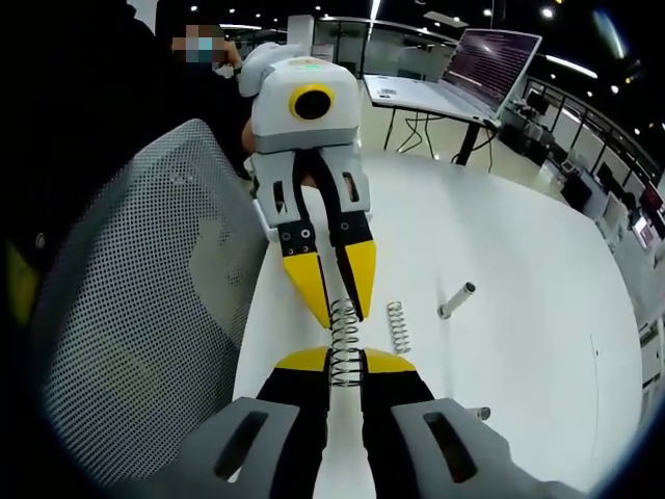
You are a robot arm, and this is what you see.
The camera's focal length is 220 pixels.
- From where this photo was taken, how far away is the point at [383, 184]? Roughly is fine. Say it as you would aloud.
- Thirty-six centimetres.
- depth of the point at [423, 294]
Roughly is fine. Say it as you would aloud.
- Twenty-four centimetres.
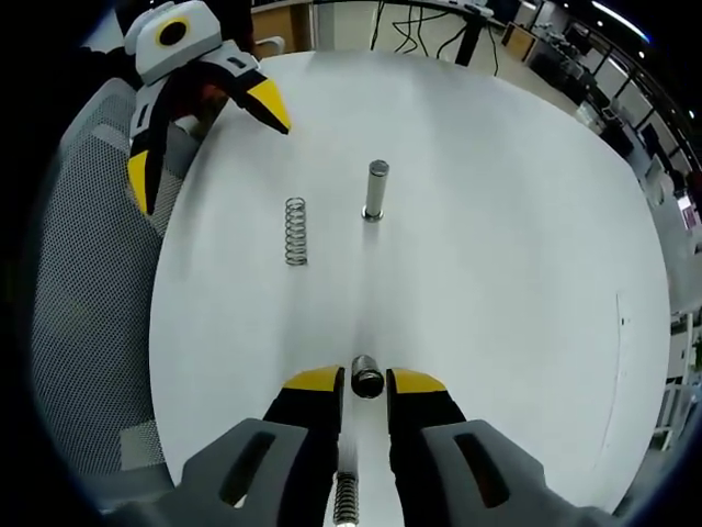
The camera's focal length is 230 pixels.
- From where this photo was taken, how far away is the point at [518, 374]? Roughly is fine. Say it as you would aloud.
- Fifteen centimetres.
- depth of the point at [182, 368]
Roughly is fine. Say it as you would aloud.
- Fourteen centimetres.
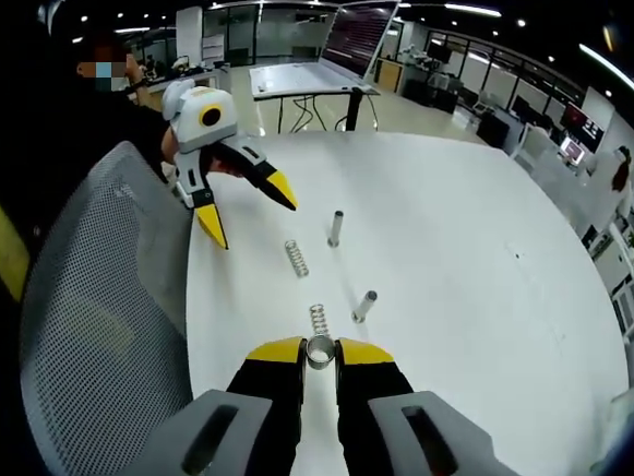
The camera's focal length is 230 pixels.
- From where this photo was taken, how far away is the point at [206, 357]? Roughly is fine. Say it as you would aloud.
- Twenty-one centimetres.
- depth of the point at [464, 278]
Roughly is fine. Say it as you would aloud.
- Thirty-one centimetres.
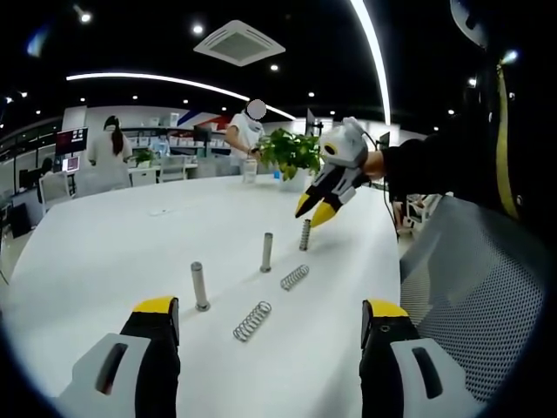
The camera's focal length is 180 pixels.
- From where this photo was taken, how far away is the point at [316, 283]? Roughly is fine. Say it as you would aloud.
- Twenty-four centimetres.
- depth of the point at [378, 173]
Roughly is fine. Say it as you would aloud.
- Thirty-one centimetres.
